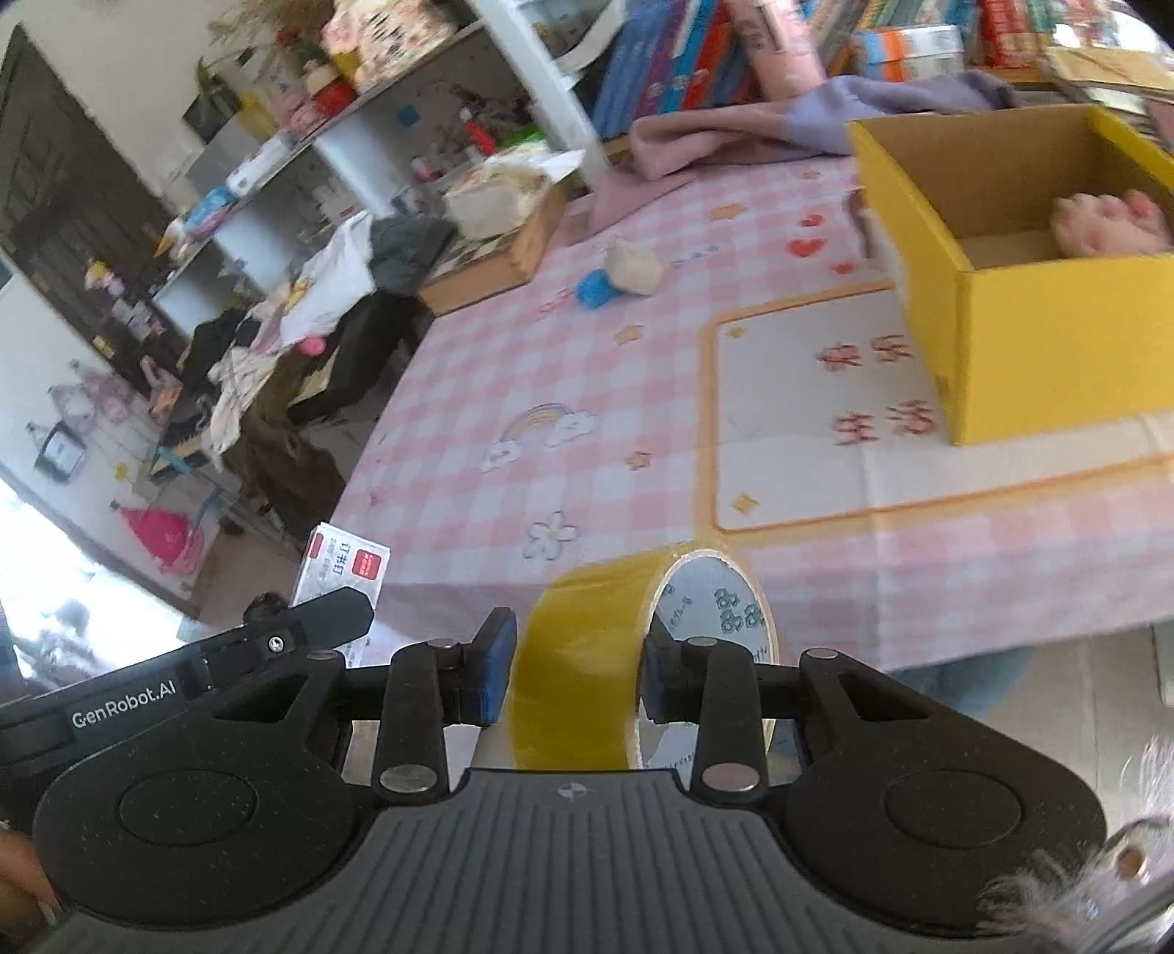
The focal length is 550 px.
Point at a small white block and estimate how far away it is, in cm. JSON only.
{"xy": [633, 269], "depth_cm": 45.3}
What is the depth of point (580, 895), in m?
0.040
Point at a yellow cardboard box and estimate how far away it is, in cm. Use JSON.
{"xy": [980, 216], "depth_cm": 30.6}
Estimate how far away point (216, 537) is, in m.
2.164
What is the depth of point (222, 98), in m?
0.804
